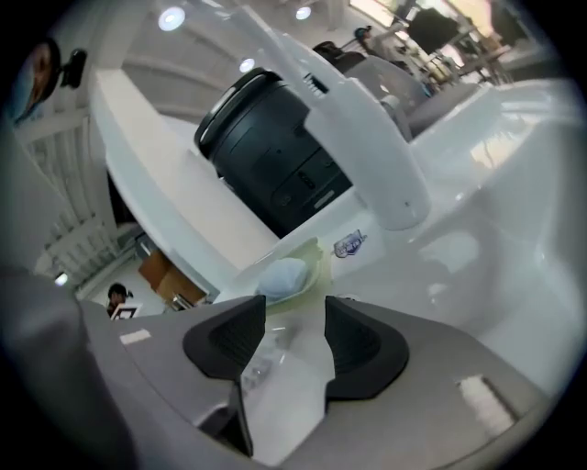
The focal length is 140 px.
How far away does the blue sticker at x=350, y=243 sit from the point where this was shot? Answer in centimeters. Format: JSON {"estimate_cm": 13.9}
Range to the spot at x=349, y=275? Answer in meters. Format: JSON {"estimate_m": 0.121}
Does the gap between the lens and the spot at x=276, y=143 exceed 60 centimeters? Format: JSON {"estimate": false}
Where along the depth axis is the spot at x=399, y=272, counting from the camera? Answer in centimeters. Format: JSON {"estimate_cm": 9.7}
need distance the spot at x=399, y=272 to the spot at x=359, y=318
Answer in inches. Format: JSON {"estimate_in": 2.6}
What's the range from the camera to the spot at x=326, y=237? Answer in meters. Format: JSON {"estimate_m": 0.181}
